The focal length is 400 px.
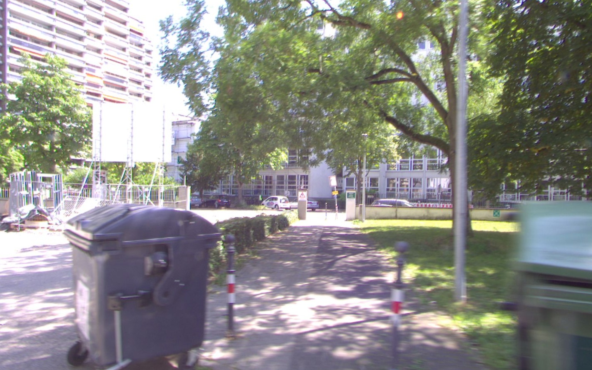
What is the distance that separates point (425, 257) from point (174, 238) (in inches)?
277

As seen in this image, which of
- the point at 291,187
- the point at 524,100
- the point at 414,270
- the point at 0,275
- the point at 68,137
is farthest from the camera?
the point at 291,187

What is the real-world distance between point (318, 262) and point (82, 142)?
28591 mm

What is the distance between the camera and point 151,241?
3133 mm

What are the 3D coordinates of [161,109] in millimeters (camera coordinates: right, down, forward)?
(-8394, -4550, 25643)

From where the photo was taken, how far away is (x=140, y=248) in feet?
10.2

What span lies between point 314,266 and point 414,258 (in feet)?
8.02

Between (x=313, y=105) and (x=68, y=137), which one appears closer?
(x=313, y=105)

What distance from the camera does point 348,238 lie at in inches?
514

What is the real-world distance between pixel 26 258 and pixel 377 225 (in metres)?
14.7

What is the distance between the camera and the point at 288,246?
10.7 meters

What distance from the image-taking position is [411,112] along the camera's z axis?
14.8 metres

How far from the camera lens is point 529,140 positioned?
14.1 metres

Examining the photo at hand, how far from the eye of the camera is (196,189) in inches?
1998

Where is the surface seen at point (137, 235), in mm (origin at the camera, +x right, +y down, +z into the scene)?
(-1191, 365, 3054)

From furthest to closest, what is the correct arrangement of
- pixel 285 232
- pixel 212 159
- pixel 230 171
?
pixel 230 171
pixel 212 159
pixel 285 232

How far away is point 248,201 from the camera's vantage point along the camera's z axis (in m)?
53.5

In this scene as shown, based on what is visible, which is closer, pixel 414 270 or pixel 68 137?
pixel 414 270

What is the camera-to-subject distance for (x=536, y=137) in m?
14.1

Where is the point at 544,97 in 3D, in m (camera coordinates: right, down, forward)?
(10.36, -3.48, 16.73)

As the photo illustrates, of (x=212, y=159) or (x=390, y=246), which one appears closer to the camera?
(x=390, y=246)

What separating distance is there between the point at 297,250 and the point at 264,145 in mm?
4985

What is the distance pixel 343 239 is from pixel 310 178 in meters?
39.9
